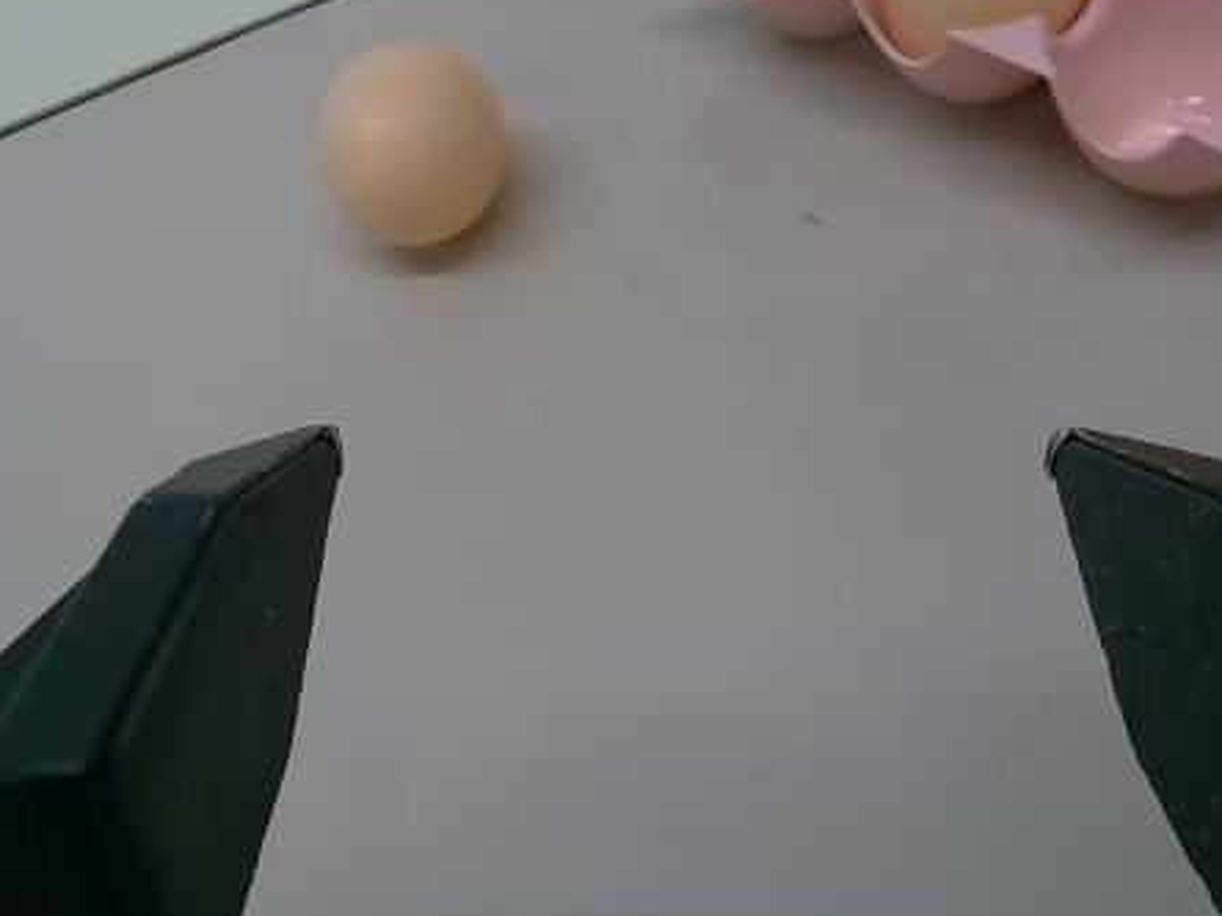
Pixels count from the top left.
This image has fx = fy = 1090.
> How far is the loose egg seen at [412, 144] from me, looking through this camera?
Approximately 20.6 cm.
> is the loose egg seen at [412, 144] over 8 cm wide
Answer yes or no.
no
